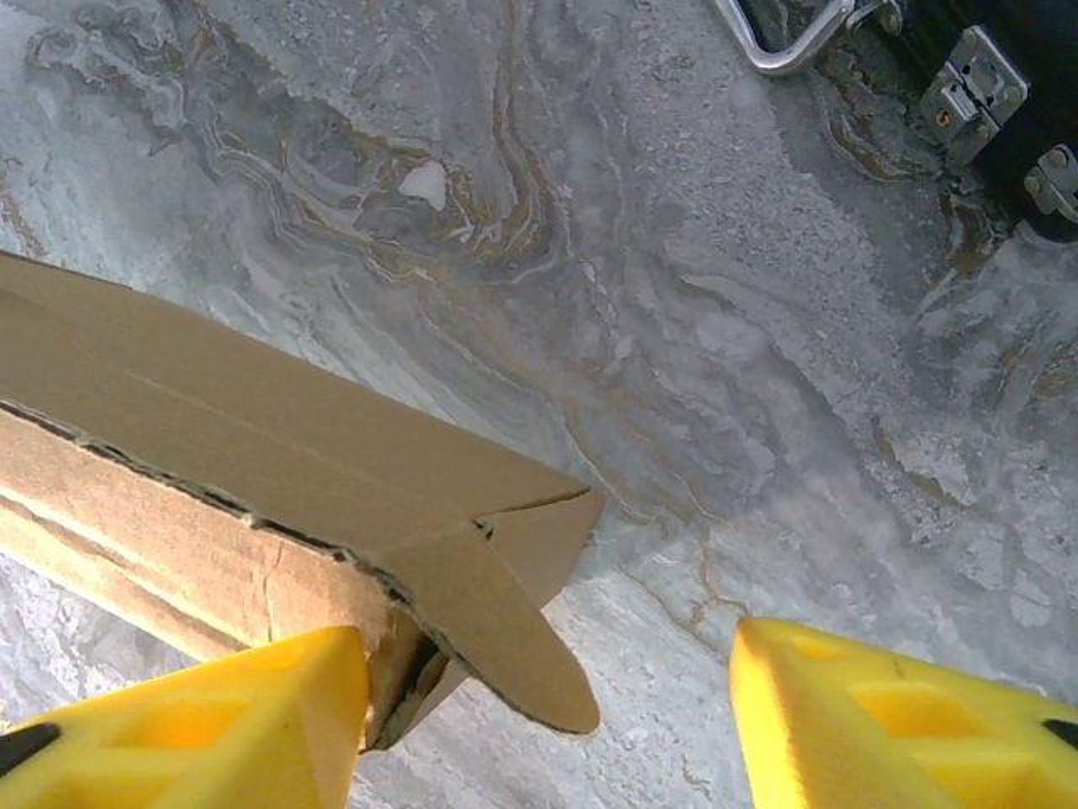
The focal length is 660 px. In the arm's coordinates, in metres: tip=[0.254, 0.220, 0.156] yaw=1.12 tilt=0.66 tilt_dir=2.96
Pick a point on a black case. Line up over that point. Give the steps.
Black case: at (1035, 32)
Going straight down, the gripper lands at: (627, 580)
Error right in the picture ≈ 0.116 m
Error up in the picture ≈ 0.141 m
Picture right, in the arm's axes = (cos(yaw), sin(yaw)) = (cos(1.12), sin(1.12)) = (0.436, 0.900)
Picture up, in the arm's axes = (-sin(yaw), cos(yaw)) = (-0.900, 0.436)
Move = error right · picture right + error up · picture up = 0.116 · (0.436, 0.900) + 0.141 · (-0.900, 0.436) = (-0.076, 0.166) m
New position = tip + move = (0.254, 0.220) + (-0.076, 0.166) = (0.178, 0.386) m
Length of the move = √((-0.076)² + 0.166²) = 0.183 m
Lined up already (within 0.02 m)? 0.183 ≥ 0.02, so no
